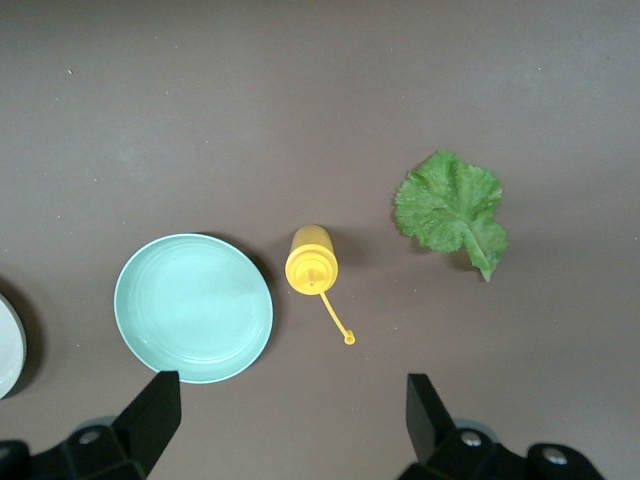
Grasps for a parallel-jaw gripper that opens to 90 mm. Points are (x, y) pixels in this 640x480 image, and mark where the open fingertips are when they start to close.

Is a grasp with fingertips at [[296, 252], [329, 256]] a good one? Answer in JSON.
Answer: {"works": false, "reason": "too_narrow"}

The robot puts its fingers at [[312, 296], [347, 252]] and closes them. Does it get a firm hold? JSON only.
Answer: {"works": true}

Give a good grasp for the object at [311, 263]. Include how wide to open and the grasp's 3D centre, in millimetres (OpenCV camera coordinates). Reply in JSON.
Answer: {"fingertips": [[280, 277], [348, 261]], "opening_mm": 66, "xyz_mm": [-8, 27, 369]}

